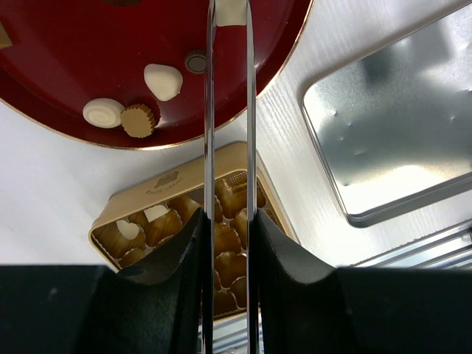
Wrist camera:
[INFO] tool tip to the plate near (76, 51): 21.0 cm
